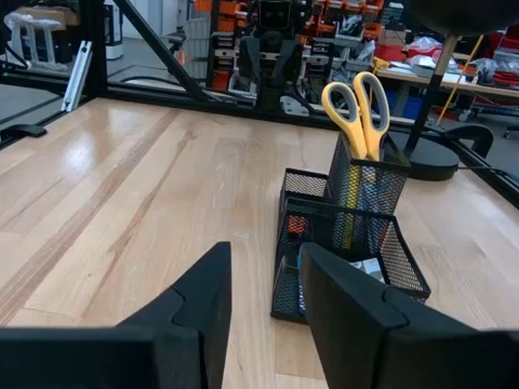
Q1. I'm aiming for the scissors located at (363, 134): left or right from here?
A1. right

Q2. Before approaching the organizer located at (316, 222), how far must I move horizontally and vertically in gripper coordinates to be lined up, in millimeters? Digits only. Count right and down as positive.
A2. 72, 86

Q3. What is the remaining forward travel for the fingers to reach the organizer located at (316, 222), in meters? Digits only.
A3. 0.209

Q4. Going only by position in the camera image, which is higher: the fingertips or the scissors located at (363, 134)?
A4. the scissors located at (363, 134)

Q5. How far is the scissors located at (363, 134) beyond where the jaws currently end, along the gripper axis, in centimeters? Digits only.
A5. 22.3

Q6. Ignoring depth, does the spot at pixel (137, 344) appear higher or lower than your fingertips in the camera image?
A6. lower

